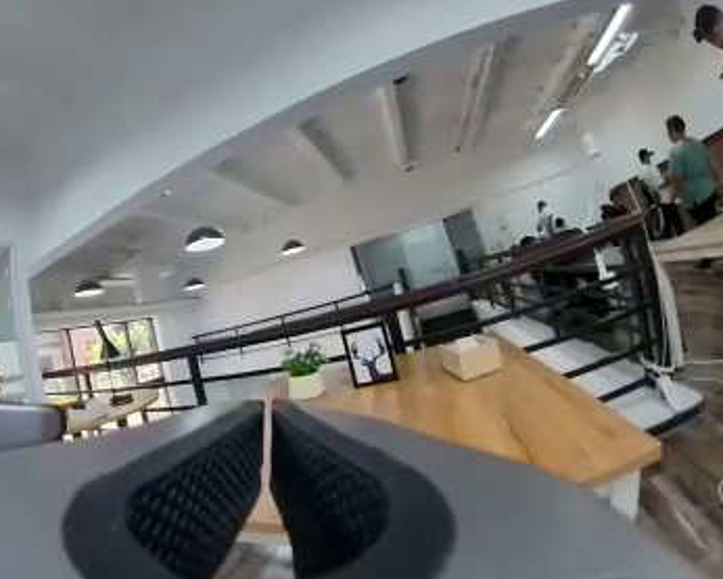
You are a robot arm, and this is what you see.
### What's the 3D distance the holder at (471, 360) to the spot at pixel (224, 276)? [m] Answer in a sentence.
A string stretched from the holder at (471, 360) to the spot at pixel (224, 276) would measure 7.05 metres.

### how far away is the holder at (471, 360) from the camera in this shot
[m] Answer in a sentence.
The holder at (471, 360) has a depth from the camera of 0.91 metres.

### If I'm looking through this camera, how far away is the spot at pixel (128, 310)? [m] Answer in a sentence.
Relative to the camera, the spot at pixel (128, 310) sits at a depth of 5.26 metres.

### What's the camera's distance to the spot at pixel (529, 377)? [m] Answer in a sentence.
By my estimate, the spot at pixel (529, 377) is 0.80 metres from the camera.

### What's the camera's distance to the spot at pixel (515, 80)? [m] Answer in a sentence.
In camera coordinates, the spot at pixel (515, 80) has a depth of 4.54 metres.

### Estimate depth: the spot at pixel (389, 7). [m] Answer in a sentence.
In camera coordinates, the spot at pixel (389, 7) has a depth of 1.50 metres.

### Along the viewing direction, how far away is the spot at pixel (105, 32)? [m] Answer in a sentence.
The spot at pixel (105, 32) appears at a camera distance of 1.60 metres.

### Is it the case that the spot at pixel (224, 276) lies farther from the camera than the spot at pixel (500, 297)? Answer yes or no.
Yes

